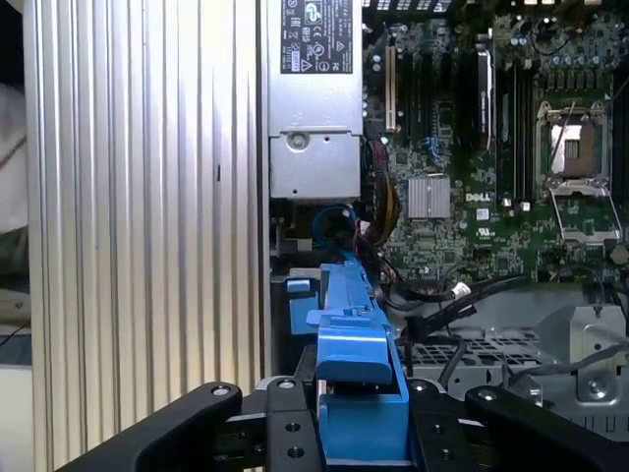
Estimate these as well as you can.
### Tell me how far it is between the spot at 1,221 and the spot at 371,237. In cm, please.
51 centimetres

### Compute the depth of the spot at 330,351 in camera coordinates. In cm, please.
11 centimetres

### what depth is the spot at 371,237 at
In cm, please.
36 centimetres

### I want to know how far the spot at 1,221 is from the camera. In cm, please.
53 centimetres

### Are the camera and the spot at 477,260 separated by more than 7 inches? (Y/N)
Y

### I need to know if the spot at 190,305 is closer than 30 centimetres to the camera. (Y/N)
N

